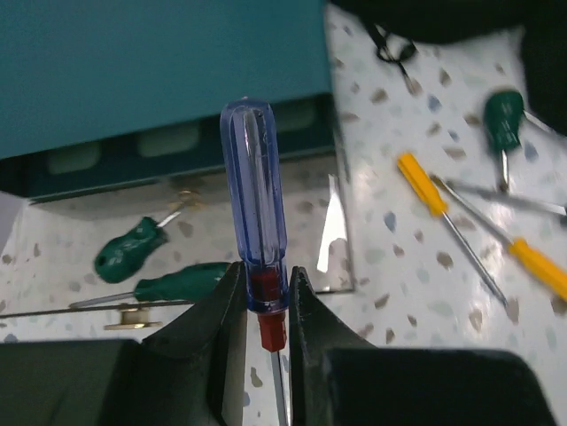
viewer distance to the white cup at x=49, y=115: No white cup visible.
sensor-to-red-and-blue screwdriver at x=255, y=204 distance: 4.8 inches.
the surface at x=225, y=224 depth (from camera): 15.3 inches.
